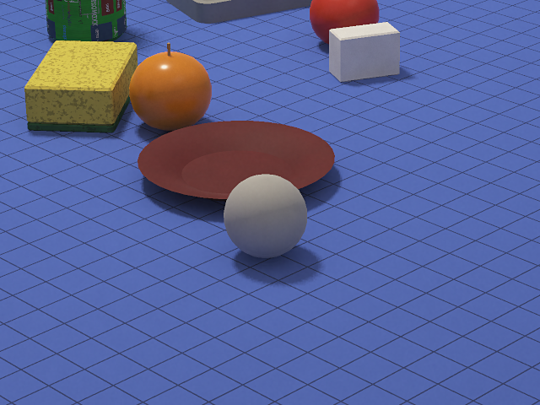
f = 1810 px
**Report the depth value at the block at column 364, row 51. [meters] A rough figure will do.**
1.5 metres

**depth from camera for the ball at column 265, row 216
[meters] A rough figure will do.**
1.2 metres

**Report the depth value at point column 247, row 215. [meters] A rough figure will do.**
1.2 metres

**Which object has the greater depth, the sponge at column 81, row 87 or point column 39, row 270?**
the sponge at column 81, row 87

